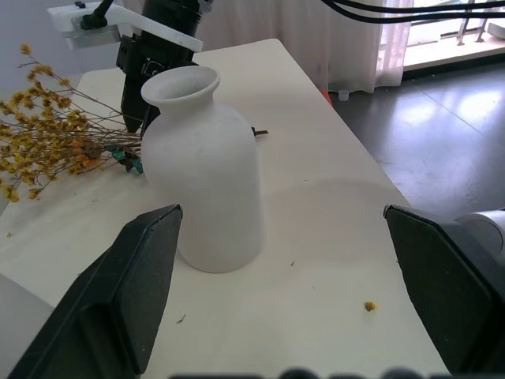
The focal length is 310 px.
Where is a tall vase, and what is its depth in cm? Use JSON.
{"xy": [199, 146], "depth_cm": 19.2}
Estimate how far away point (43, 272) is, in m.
0.28
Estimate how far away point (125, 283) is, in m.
0.06
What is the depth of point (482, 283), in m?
0.06
